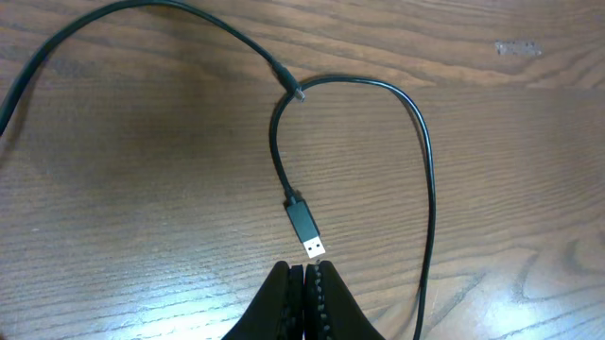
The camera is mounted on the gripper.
Along the camera's viewing axis, the spot at [201, 85] is 20.0 cm out.
In this image, the depth of the spot at [441, 23] is roughly 29.9 cm.
Of the spot at [579, 166] and the spot at [235, 229], the one farther from the camera is the spot at [579, 166].
Between the spot at [161, 117] and the spot at [201, 85], the distance is 3.3 cm.
The spot at [161, 117] appears at a camera distance of 18.8 cm.
Going straight from the spot at [196, 100] to the spot at [13, 168] covers 10.0 cm.
